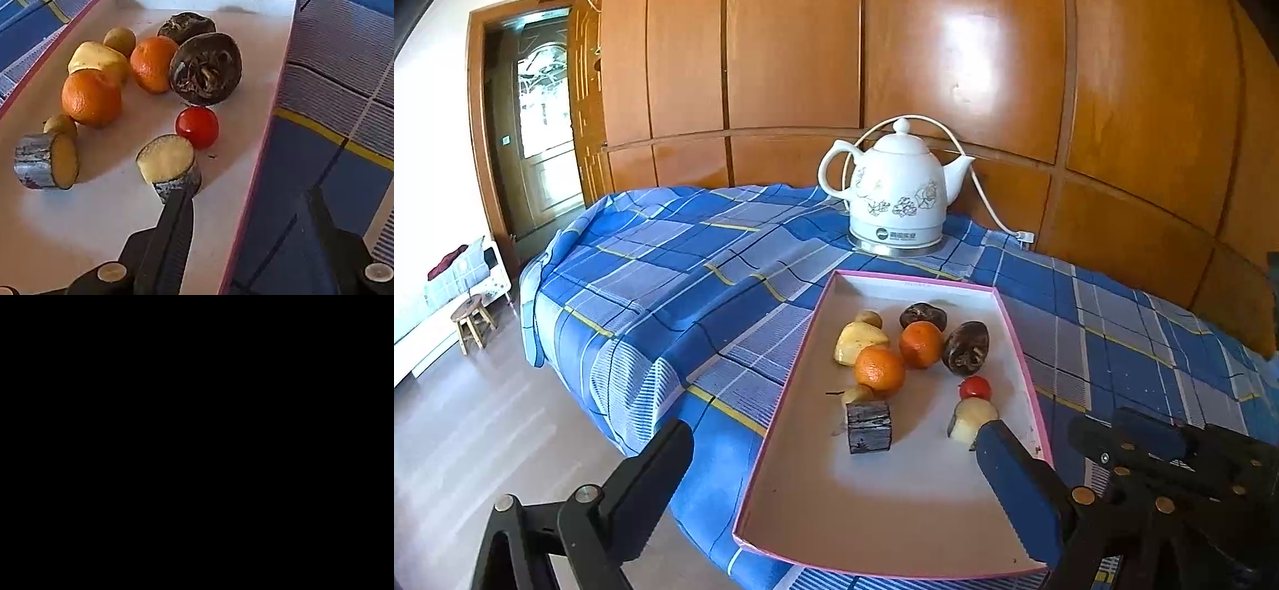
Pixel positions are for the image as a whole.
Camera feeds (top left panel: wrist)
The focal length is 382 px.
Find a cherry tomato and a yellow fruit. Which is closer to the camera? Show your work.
Cherry tomato: at (197, 126), depth ≈ 21.9 cm
Yellow fruit: at (96, 60), depth ≈ 26.3 cm
Comparison: 21.9 < 26.3
Closer: cherry tomato
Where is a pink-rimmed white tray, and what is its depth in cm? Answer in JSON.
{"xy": [54, 242], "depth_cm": 19.0}
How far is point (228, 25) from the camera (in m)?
0.32
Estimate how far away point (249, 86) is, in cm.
26.7
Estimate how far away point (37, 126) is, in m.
0.25
